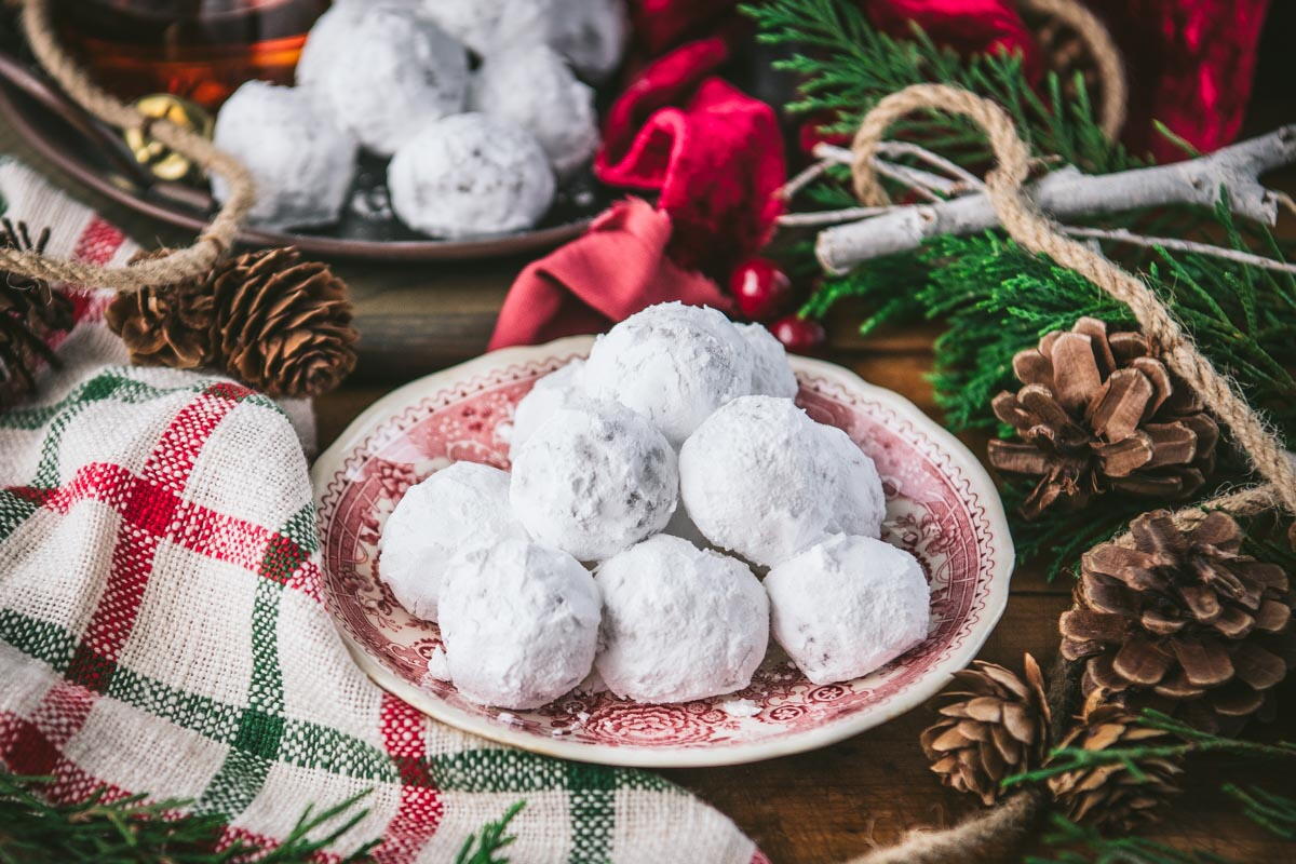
[request] Which is further off, the pine cone near (1101,421) or the gold ornament near (156,148)?
Options: the pine cone | the gold ornament
[reply] the gold ornament
[request] Quick check: the gold ornament near (156,148) wider than 4 cm?
Options: Yes | No
[reply] No
[request] How far off is the gold ornament near (156,148) from the pine cone near (1101,421)?
Options: 127 cm | 31 cm | 80 cm | 50 cm
[reply] 31 cm
[request] For my lab report, what is the width of the pine cone near (1101,421)?
Options: 24 cm | 12 cm | 6 cm
[reply] 6 cm
